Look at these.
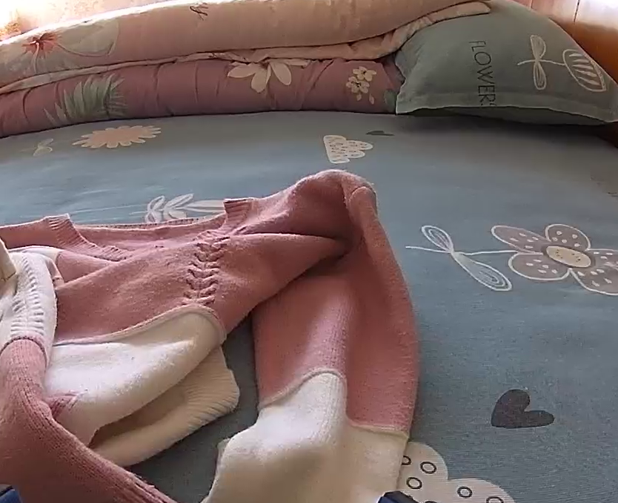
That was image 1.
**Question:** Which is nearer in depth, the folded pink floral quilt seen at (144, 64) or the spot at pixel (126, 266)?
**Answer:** spot at pixel (126, 266)

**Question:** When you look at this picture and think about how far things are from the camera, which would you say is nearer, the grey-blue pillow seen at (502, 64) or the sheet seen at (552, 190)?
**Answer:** sheet

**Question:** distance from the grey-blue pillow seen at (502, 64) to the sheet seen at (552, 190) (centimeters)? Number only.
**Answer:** 30.9

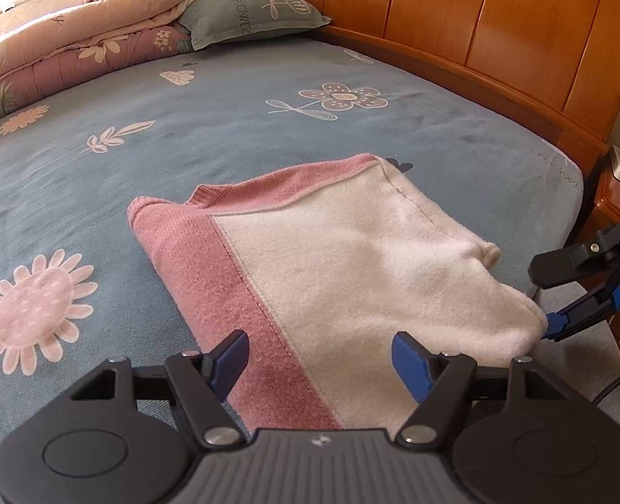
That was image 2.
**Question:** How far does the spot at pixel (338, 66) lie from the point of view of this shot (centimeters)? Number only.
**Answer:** 73.8

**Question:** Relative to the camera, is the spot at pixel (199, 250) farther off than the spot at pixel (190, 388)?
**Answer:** yep

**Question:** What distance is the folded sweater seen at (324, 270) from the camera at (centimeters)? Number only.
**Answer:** 21.7

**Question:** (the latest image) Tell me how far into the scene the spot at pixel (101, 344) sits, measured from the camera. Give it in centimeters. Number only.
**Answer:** 21.5

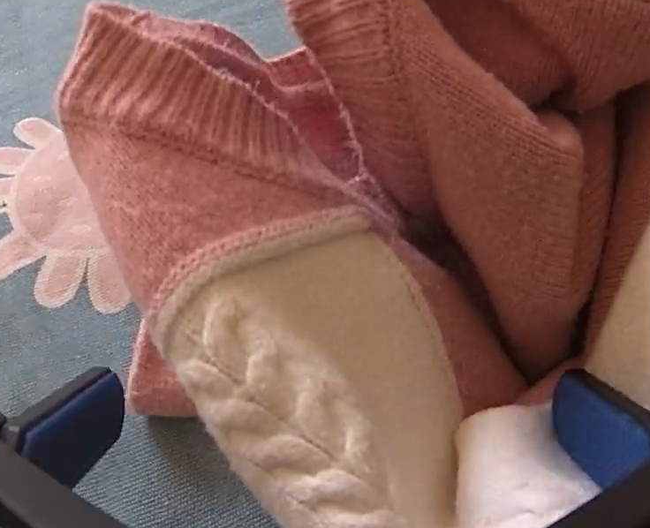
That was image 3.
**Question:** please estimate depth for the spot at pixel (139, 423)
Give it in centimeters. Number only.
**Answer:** 21.4

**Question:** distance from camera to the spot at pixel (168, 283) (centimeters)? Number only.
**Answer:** 13.5

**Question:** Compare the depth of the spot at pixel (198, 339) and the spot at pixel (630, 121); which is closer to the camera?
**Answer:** spot at pixel (198, 339)

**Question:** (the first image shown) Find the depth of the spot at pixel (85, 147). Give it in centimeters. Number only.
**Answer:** 86.4

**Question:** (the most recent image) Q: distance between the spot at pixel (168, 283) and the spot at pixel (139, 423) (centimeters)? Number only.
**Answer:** 9.9

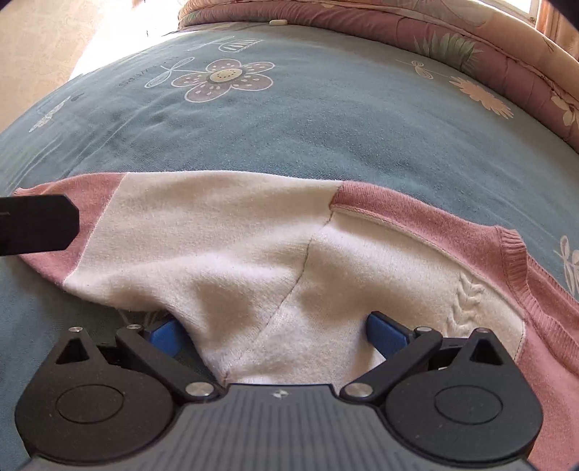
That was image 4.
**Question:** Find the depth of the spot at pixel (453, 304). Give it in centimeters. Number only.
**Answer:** 14.6

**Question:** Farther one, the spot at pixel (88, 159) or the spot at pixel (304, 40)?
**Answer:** spot at pixel (304, 40)

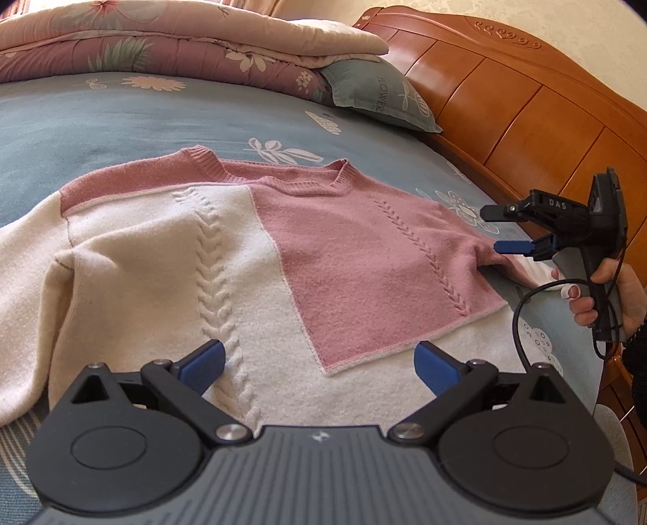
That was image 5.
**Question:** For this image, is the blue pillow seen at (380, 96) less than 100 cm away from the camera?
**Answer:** yep

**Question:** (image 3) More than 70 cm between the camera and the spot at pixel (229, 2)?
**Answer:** nope

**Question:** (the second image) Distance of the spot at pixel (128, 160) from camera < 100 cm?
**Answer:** yep

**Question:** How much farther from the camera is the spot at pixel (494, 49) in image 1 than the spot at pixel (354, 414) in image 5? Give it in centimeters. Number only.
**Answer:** 73.1

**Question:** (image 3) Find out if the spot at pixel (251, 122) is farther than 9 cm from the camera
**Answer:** yep

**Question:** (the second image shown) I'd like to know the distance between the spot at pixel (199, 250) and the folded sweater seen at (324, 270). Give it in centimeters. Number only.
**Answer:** 8.6

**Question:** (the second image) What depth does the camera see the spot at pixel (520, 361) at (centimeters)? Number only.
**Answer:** 8.4

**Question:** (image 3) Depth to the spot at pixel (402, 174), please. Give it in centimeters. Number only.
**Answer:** 15.3

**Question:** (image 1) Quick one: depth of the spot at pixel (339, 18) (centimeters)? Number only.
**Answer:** 99.9

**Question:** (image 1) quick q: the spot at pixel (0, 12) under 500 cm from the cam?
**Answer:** yep

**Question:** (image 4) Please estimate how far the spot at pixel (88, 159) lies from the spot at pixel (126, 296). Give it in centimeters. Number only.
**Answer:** 24.2

